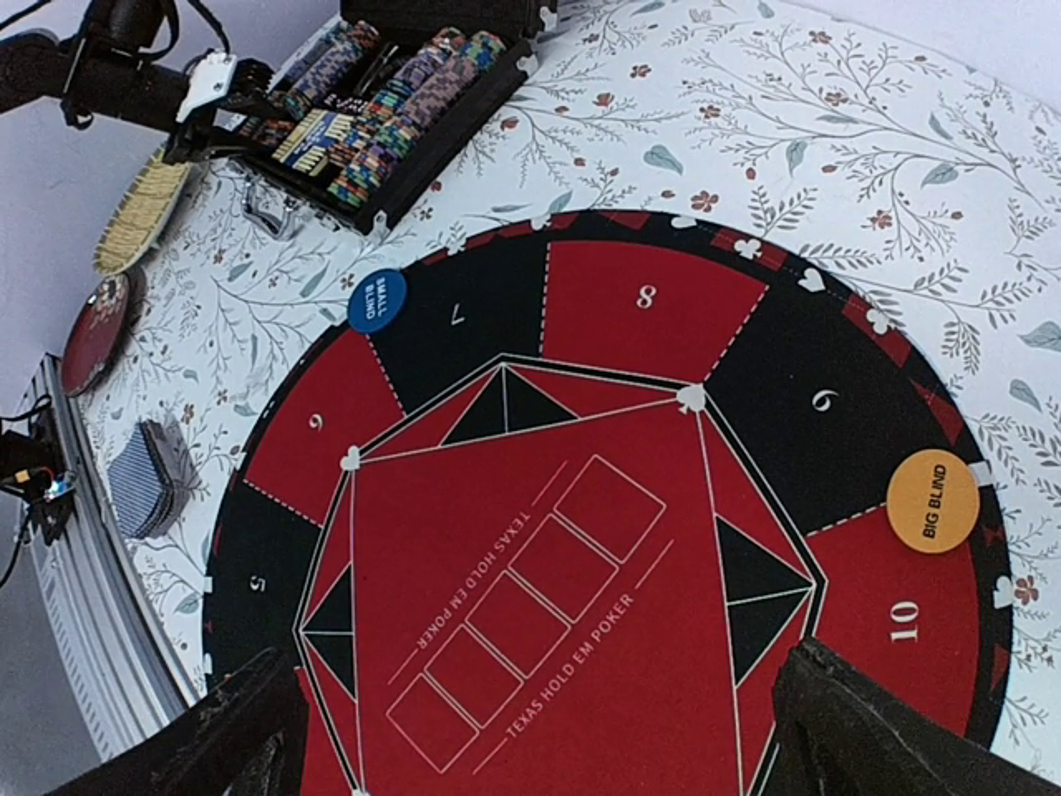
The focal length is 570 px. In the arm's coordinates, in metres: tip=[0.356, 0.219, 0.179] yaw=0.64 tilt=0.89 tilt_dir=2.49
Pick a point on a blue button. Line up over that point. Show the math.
Blue button: pixel (377, 299)
Where the gripper would land: (659, 640)
Gap right in the picture: about -0.166 m
Gap up in the picture: about 0.216 m
Picture right, in the arm's axes = (cos(yaw), sin(yaw)) = (cos(0.64), sin(0.64)) = (0.802, 0.597)
Picture up, in the arm's axes = (-sin(yaw), cos(yaw)) = (-0.597, 0.802)
Move = gap right * picture right + gap up * picture up = -0.166 * (0.802, 0.597) + 0.216 * (-0.597, 0.802) = (-0.262, 0.074) m
Target = tip + move = (0.356, 0.219) + (-0.262, 0.074) = (0.094, 0.293) m
Length of the move = sqrt((-0.262)^2 + 0.074^2) = 0.272 m
Already lined up (within 0.02 m)? 0.272 >= 0.02, so no
